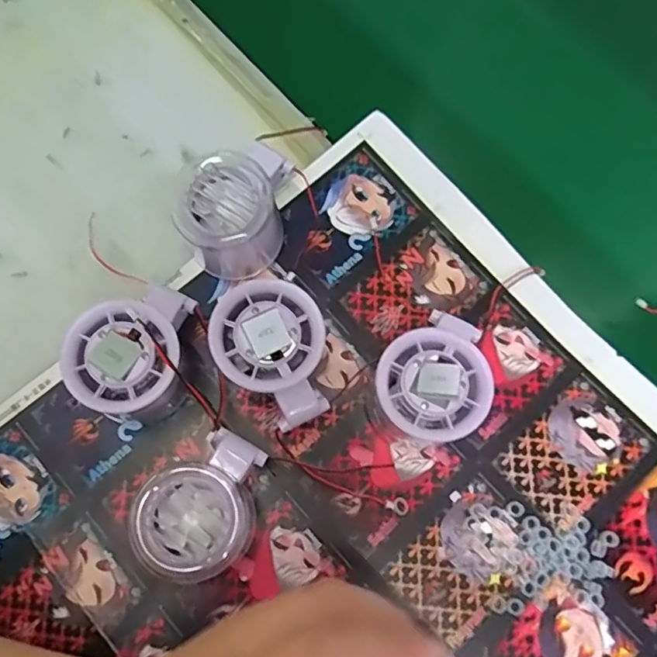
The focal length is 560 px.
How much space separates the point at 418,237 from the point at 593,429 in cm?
15.9

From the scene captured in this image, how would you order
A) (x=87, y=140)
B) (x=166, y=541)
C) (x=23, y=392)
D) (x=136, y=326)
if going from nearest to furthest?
(x=166, y=541) < (x=136, y=326) < (x=23, y=392) < (x=87, y=140)

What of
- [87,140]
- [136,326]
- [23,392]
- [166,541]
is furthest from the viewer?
[87,140]

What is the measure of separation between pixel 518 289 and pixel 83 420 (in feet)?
0.903

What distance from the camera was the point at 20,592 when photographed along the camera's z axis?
0.952 feet

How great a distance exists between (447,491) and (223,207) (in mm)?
209

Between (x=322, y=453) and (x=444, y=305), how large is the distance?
4.81 inches

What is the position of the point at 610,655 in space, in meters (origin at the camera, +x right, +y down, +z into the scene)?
(0.153, 0.178, 0.304)

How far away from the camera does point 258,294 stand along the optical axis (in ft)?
0.976

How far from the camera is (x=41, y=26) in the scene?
16.22 inches

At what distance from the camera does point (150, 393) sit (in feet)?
0.919

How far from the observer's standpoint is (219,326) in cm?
29.2

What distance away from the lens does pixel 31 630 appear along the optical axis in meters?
0.285

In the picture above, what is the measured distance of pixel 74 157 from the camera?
14.95 inches

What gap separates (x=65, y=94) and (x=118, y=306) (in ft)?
0.626

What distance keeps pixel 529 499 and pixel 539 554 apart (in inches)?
1.22

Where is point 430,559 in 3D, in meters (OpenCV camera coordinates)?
(0.058, 0.131, 0.315)

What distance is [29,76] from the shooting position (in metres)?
0.392

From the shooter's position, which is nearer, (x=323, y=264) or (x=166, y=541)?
(x=166, y=541)

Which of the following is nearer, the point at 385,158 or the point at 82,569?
the point at 82,569

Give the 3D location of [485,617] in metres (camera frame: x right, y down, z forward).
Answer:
(0.087, 0.159, 0.306)

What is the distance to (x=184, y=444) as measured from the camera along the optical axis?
0.326 meters

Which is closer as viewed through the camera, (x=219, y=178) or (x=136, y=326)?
(x=136, y=326)
